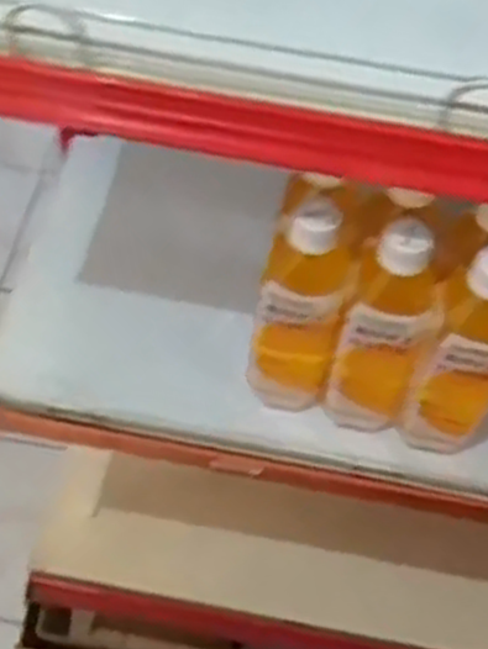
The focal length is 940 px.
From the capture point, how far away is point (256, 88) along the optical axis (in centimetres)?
52.7

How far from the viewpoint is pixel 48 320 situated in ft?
2.896

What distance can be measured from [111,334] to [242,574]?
1.548ft

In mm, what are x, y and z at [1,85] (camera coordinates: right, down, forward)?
(-139, -136, 545)

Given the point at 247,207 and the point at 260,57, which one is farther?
the point at 247,207

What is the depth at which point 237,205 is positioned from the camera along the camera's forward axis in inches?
31.06

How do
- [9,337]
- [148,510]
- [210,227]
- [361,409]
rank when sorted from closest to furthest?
[361,409] < [210,227] < [9,337] < [148,510]

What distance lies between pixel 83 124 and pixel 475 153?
22.5 cm

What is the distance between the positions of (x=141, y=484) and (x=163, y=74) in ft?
2.034

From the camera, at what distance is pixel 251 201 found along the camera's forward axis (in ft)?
2.581

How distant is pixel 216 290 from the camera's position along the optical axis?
802 mm

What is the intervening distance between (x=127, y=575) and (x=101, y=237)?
564 millimetres

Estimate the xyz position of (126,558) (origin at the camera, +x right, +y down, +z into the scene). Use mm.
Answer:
(-152, 304, 1203)

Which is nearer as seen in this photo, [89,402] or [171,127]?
[171,127]

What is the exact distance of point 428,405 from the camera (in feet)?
2.271

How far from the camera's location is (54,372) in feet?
2.922

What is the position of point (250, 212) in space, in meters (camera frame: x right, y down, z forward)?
(0.005, -0.093, 0.788)

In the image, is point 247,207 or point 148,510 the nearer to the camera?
point 247,207

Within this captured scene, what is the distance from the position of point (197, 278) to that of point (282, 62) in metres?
0.310

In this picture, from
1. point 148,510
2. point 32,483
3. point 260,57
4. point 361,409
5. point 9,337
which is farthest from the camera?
point 32,483

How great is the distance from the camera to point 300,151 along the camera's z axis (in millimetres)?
545

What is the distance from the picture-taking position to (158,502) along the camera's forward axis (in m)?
1.059

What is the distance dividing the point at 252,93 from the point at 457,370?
0.251 m
